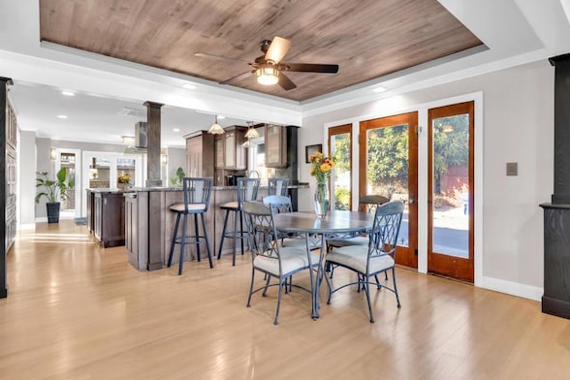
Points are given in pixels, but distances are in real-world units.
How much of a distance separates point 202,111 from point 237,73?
3.16 ft

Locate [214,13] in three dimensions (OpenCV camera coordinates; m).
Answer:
(-0.54, -1.37, 2.47)

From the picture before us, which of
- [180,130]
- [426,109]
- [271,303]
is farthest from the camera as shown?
[180,130]

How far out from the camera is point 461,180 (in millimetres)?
3448

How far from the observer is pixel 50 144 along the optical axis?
29.1ft

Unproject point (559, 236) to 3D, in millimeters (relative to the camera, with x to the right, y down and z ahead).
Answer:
(2304, 385, 2600)

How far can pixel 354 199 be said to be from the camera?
4657mm

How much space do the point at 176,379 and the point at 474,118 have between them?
3.50 m

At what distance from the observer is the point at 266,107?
512 cm

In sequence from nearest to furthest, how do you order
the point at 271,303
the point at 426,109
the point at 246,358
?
the point at 246,358
the point at 271,303
the point at 426,109

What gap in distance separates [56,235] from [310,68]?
254 inches

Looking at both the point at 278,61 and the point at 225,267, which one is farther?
the point at 225,267

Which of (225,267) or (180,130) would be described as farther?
(180,130)

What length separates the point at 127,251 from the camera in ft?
14.5

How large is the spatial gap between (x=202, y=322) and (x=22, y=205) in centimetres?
717

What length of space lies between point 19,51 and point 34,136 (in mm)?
5769

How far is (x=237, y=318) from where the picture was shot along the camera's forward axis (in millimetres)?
2563

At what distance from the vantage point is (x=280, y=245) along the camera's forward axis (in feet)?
10.3

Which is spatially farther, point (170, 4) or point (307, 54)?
point (307, 54)

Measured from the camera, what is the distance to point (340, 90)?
14.8ft

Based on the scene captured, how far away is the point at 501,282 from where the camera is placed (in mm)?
3121

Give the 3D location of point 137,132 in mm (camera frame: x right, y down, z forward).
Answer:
(-2831, -1109, 6186)

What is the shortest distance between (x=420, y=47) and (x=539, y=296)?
2.58 m
